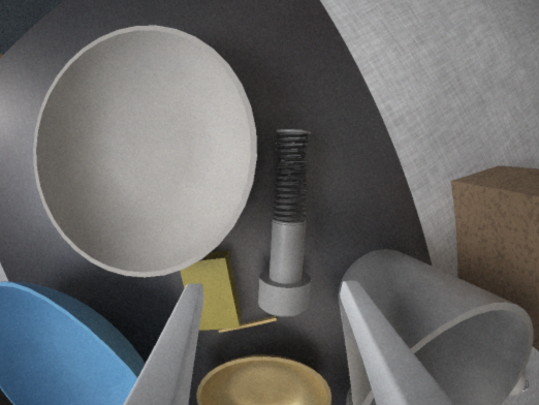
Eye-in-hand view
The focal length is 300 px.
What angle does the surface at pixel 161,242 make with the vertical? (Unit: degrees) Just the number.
41
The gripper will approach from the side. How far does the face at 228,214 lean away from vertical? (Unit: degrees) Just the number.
24
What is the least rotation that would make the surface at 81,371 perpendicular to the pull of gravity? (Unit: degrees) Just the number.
1
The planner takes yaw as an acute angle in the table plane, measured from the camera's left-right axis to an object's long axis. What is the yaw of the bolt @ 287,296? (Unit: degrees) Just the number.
88
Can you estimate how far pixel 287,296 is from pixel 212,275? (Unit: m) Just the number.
0.048
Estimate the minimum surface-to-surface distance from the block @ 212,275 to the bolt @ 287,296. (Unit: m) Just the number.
0.015
